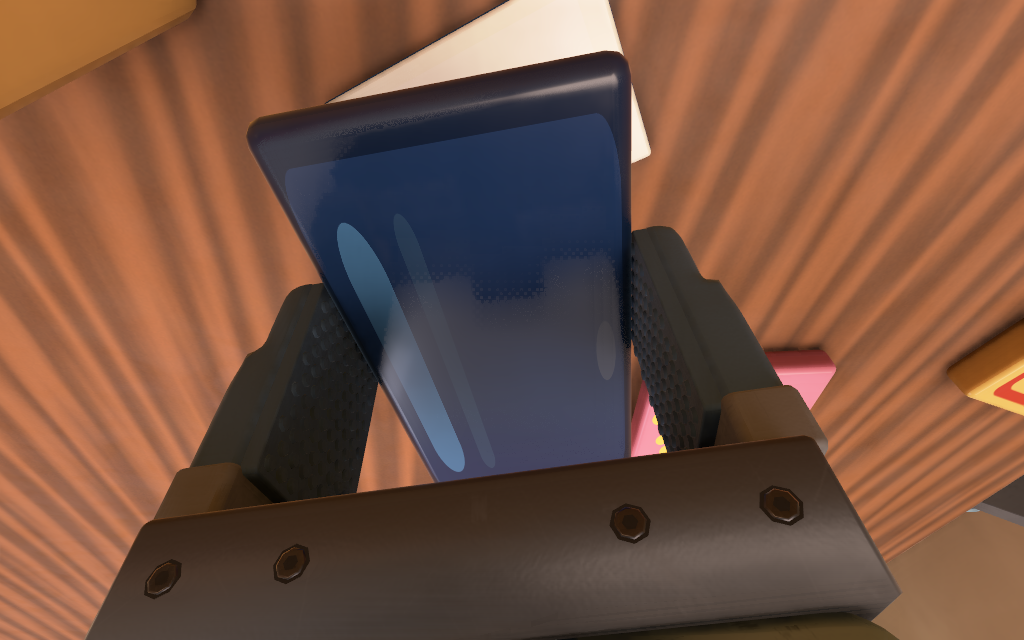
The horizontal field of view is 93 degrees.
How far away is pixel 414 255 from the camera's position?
11.0 cm

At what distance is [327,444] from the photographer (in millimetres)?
109

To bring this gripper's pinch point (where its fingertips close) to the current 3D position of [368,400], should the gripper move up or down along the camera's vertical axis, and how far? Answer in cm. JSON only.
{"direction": "down", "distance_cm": 2.4}

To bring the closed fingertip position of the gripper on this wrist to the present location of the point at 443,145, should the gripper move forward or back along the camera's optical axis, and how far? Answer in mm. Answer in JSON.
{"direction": "back", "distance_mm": 38}

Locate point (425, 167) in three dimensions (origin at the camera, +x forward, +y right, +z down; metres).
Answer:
(0.096, -0.017, -0.030)

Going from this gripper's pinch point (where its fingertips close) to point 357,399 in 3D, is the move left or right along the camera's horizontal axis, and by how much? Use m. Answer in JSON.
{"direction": "left", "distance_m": 0.034}

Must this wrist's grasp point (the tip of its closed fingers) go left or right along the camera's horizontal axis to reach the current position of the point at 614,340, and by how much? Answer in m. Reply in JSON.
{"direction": "right", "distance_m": 0.033}

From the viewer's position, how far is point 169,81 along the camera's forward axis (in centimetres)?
21.4

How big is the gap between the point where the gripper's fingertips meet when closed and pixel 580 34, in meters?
0.142

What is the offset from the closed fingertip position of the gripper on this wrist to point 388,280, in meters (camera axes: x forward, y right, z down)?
(-0.017, -0.023, -0.007)

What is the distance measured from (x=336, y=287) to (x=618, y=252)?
6.6cm

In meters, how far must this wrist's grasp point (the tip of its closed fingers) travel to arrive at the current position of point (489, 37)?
0.136

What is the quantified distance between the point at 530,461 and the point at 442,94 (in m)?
0.124

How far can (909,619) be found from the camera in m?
2.466

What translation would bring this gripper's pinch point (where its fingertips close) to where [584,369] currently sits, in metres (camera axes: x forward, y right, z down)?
(0.008, 0.026, 0.016)

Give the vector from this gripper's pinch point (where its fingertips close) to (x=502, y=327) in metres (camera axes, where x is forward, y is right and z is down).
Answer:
(-0.005, 0.003, 0.004)

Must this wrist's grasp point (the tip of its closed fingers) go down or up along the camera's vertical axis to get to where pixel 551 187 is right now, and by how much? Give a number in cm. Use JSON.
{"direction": "up", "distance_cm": 2.5}

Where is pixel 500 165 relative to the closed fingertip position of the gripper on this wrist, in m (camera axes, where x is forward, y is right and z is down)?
(-0.035, 0.004, -0.028)

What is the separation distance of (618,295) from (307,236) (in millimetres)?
73

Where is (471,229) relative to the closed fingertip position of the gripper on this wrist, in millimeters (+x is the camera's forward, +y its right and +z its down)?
(-25, -3, -17)
